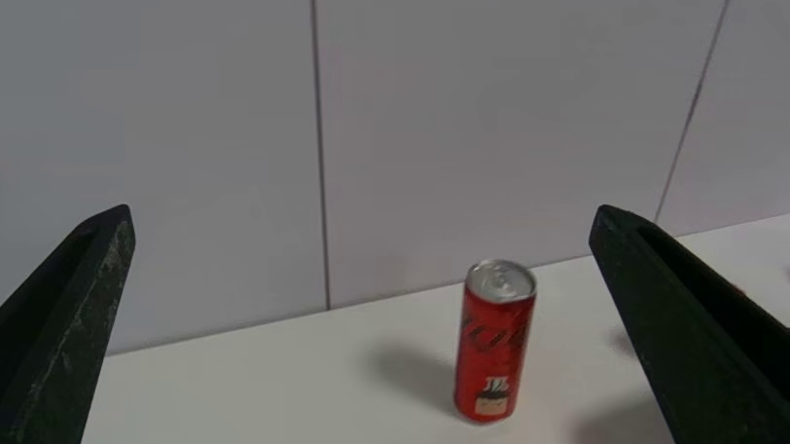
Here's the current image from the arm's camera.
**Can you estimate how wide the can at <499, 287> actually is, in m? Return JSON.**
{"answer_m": 0.051}

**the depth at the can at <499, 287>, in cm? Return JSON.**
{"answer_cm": 48.1}

